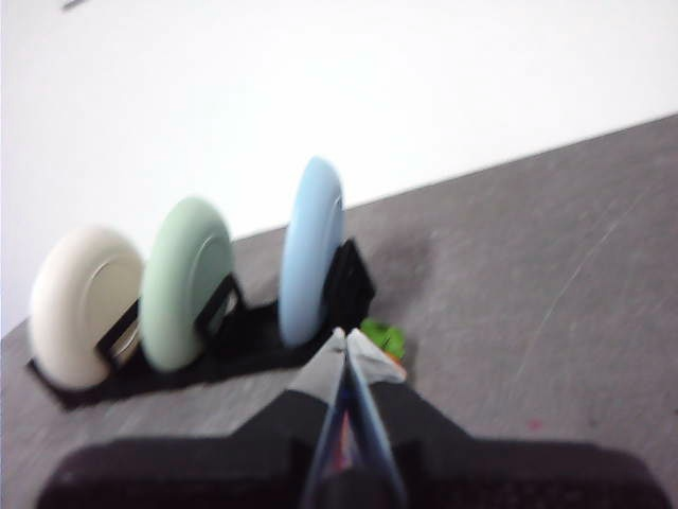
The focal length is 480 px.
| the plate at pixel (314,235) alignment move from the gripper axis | left by 2.7 cm, down by 5.9 cm |
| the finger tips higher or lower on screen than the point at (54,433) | higher |
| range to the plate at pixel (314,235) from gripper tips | 27.0 cm |
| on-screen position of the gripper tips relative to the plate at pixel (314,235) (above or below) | below |
